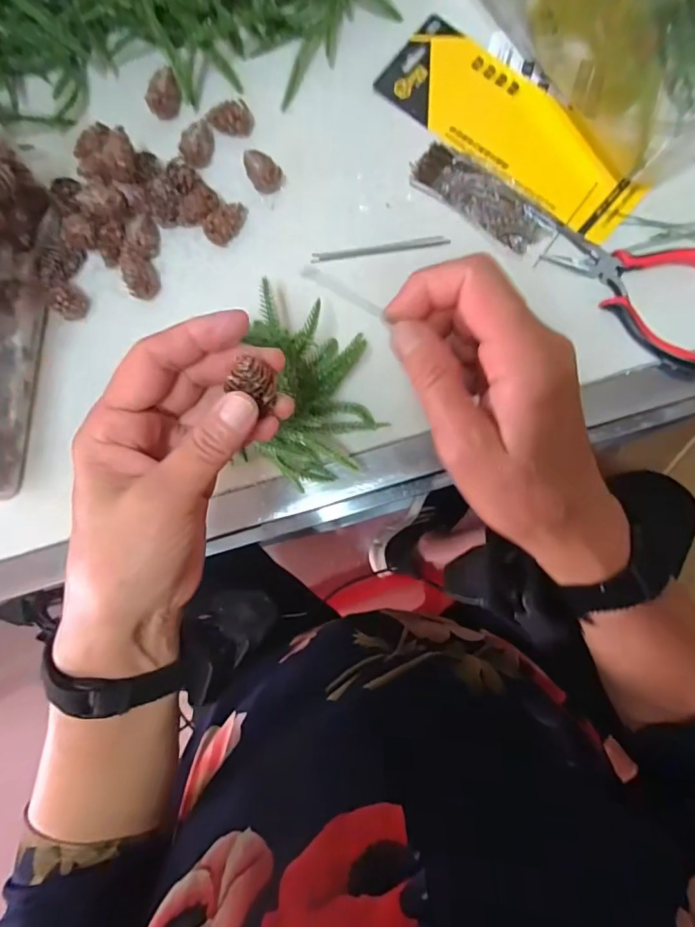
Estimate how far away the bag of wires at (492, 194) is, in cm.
36.1
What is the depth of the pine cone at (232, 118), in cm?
38.2
